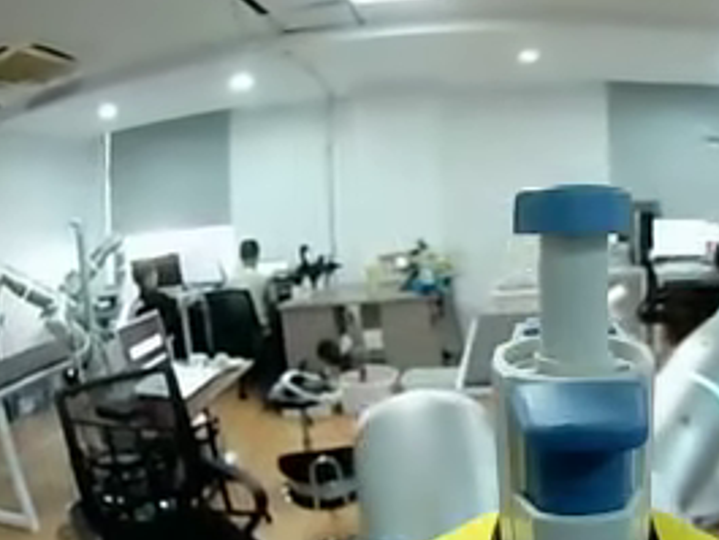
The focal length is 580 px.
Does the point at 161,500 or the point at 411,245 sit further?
the point at 411,245

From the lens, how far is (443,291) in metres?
4.163

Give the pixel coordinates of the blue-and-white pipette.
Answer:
(576, 519)

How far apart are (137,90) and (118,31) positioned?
3.694 ft

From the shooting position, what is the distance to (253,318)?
4.563 metres

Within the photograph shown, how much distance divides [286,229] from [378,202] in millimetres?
953

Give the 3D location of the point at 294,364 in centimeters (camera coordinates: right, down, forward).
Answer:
(-48.8, 66.2, 411.5)

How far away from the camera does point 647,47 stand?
12.145 feet

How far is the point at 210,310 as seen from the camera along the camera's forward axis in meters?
4.829

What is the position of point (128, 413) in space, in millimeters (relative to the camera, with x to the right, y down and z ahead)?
(-757, 418, 1683)

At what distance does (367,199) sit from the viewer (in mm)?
5400

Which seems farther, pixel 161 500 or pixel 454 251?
pixel 454 251

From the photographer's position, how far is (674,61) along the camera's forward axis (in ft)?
13.065

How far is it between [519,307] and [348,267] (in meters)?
2.140

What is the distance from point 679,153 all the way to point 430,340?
3125 mm

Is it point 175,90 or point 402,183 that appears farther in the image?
point 402,183

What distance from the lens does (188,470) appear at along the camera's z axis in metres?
1.693

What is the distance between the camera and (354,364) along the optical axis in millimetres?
4201
